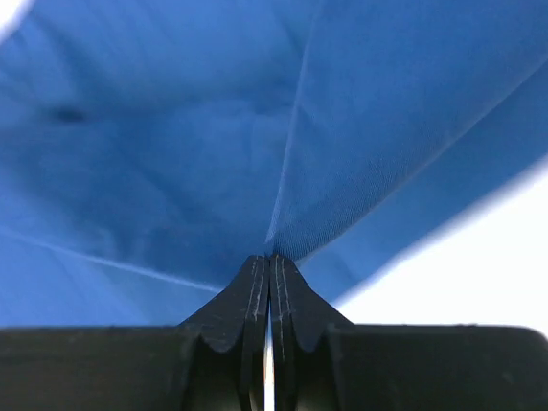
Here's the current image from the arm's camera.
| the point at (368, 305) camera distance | 316 mm |
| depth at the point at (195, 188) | 268 mm |
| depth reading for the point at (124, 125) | 264 mm |
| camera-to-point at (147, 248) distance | 268 mm |
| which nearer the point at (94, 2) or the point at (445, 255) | the point at (94, 2) |
